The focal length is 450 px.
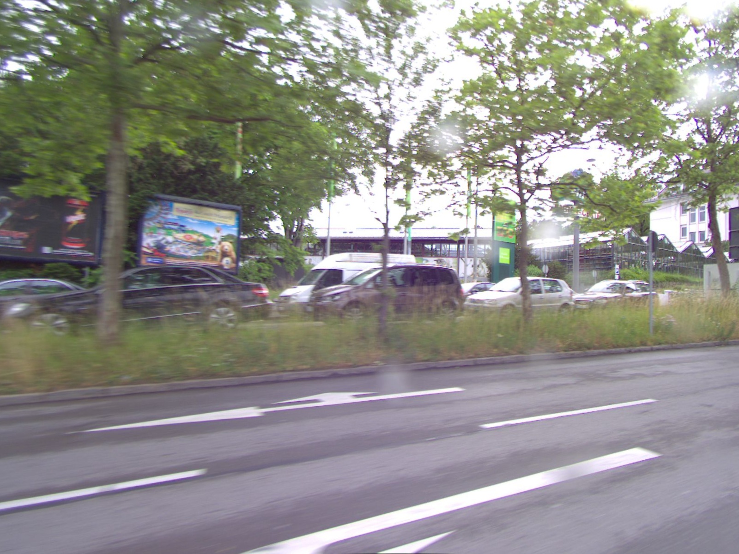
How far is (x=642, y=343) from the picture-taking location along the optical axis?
1145cm

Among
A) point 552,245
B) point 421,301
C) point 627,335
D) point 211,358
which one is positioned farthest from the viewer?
point 552,245

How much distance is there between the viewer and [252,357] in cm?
806

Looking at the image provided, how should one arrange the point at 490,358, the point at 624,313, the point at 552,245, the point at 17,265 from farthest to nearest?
1. the point at 552,245
2. the point at 17,265
3. the point at 624,313
4. the point at 490,358

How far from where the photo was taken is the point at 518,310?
11.4m

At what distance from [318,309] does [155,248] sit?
11.9 meters

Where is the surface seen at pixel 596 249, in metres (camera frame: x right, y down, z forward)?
(22.67, -2.69, 43.84)

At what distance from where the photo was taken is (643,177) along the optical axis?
16719mm

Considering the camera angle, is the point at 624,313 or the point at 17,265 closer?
the point at 624,313

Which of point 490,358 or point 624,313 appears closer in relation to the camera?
point 490,358

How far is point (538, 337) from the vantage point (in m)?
10.6

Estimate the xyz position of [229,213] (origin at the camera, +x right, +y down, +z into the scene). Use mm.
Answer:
(-5993, -2631, 20122)

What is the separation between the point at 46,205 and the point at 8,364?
12512 millimetres

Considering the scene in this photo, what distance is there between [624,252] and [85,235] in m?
47.6

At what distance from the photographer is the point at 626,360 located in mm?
9293

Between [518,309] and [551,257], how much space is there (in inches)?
1283

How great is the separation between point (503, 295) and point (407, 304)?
131 inches

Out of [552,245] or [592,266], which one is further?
[552,245]

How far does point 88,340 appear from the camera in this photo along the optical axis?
7628 mm

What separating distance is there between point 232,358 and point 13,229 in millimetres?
13295

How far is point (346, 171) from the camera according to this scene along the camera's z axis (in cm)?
946

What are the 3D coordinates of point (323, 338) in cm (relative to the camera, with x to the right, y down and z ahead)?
(-88, 114, 885)

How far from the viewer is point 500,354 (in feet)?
31.4
